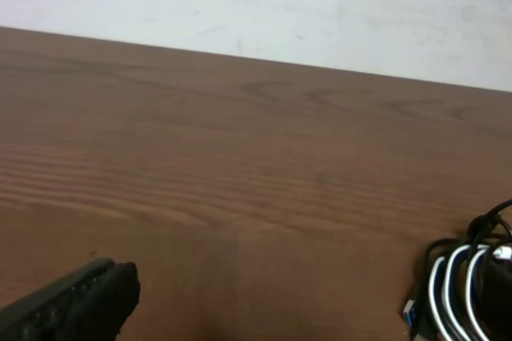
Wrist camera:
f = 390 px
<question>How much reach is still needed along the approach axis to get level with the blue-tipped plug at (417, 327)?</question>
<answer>4.5 in</answer>
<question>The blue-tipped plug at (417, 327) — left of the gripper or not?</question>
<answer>Nope</answer>
